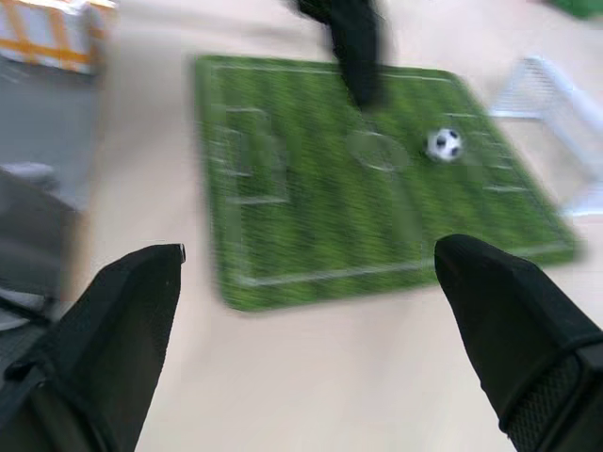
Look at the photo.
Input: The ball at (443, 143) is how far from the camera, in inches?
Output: Relative to the camera, the ball at (443, 143) sits at a depth of 9.9 inches.
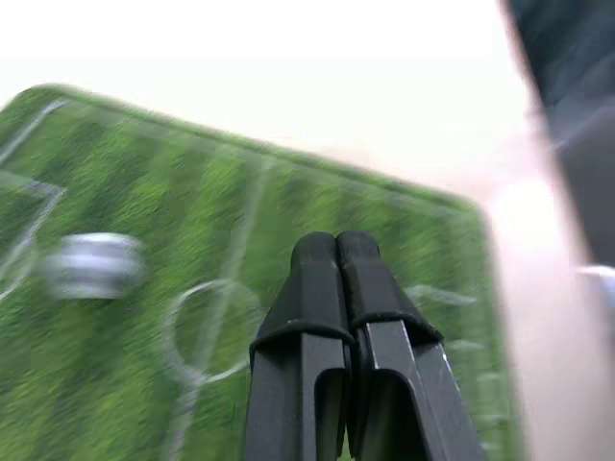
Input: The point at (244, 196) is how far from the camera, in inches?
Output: Relative to the camera, the point at (244, 196) sits at a depth of 6.8 inches.
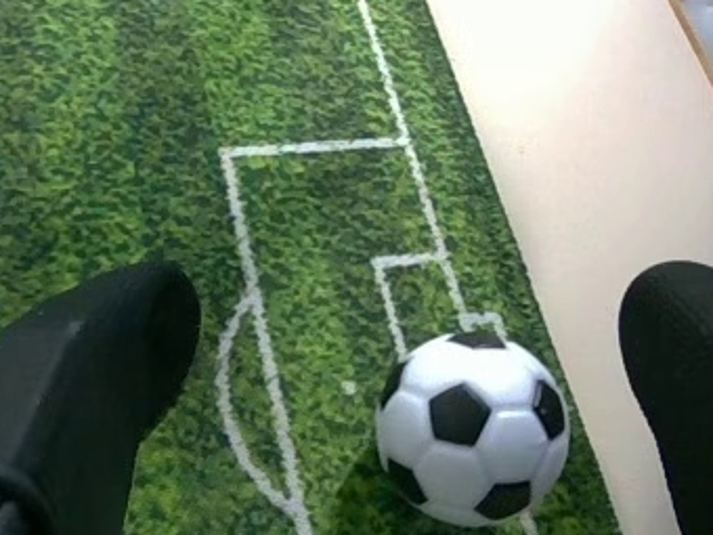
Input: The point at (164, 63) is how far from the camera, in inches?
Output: Relative to the camera, the point at (164, 63) sits at a depth of 4.9 inches.
